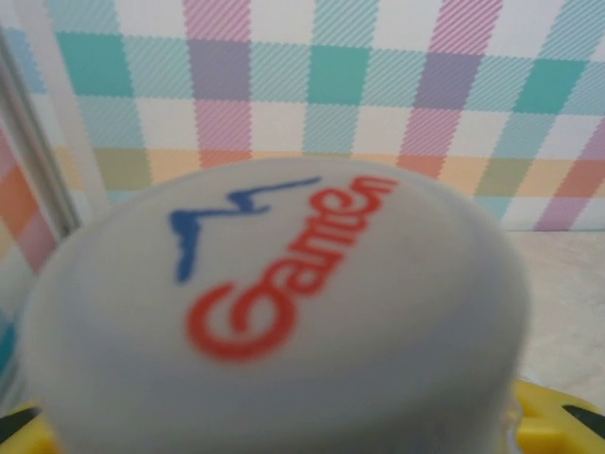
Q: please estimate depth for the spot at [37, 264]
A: Around 61.8 cm.
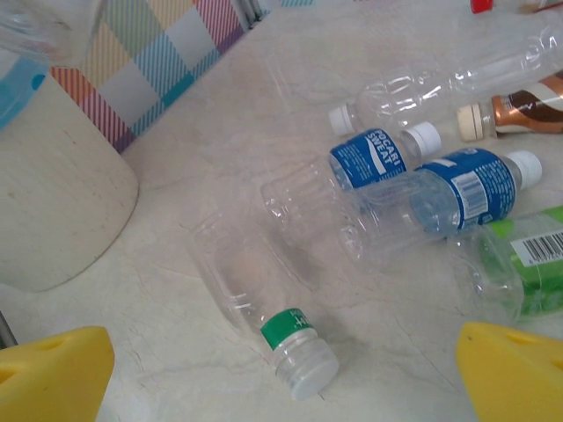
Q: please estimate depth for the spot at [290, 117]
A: Around 45.8 cm.
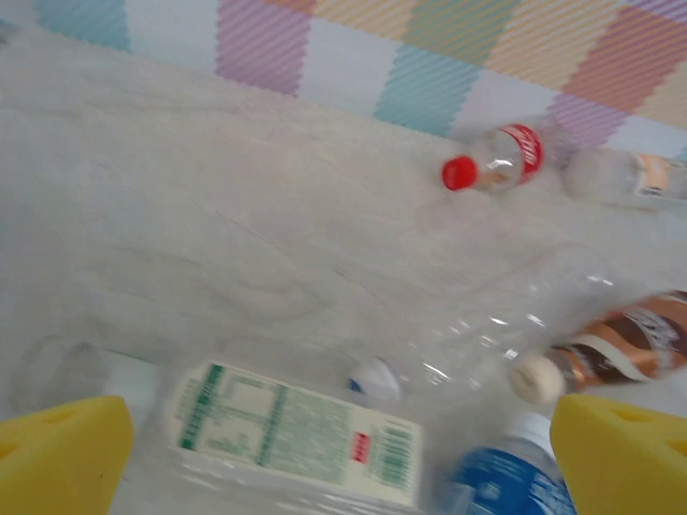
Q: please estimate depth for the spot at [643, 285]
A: Around 41.1 cm.
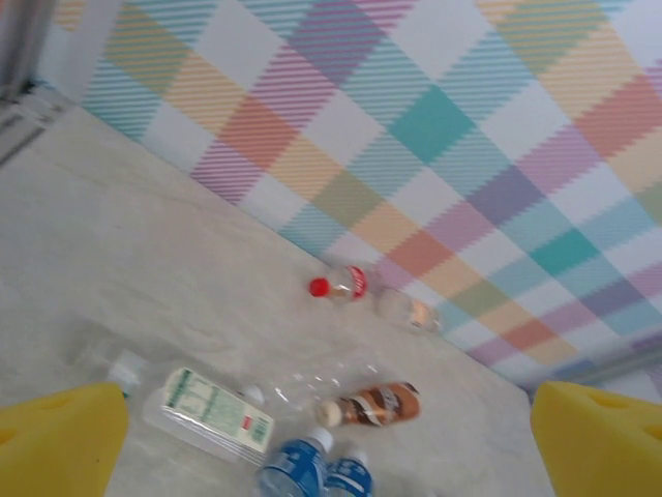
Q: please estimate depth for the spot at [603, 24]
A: Around 45.9 cm.
